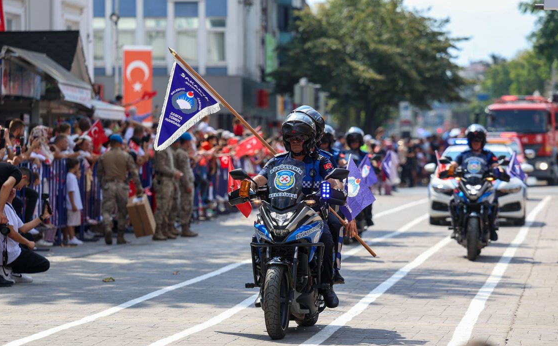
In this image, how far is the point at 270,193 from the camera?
9.40 metres

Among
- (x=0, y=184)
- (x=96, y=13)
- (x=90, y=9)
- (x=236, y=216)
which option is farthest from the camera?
(x=96, y=13)

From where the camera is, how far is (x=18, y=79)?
18912 mm

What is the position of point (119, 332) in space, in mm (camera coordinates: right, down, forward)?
(-1292, 1288, 9279)

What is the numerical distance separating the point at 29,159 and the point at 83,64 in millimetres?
8301

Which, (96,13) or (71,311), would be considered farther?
(96,13)

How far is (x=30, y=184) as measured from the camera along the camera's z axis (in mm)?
15685

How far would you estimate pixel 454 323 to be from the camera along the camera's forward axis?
9945 millimetres

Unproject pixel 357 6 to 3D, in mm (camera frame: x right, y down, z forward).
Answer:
(3724, -7863, 54175)

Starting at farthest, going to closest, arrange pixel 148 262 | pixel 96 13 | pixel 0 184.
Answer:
pixel 96 13
pixel 148 262
pixel 0 184

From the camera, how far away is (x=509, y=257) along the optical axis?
1649 cm

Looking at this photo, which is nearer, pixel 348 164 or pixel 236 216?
pixel 348 164

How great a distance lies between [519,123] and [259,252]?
3339 centimetres

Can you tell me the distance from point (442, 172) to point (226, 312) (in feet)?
22.5

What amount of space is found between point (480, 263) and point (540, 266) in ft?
2.70

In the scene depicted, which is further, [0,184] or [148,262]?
[148,262]

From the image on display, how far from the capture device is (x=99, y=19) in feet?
171

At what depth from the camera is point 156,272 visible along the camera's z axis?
13895 mm

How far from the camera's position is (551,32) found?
5472 cm

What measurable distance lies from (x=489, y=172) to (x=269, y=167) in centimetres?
738

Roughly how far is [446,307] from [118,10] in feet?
128

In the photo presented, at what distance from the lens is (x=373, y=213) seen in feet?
86.4

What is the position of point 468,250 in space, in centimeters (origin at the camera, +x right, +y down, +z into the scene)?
(260, 107, 1574)
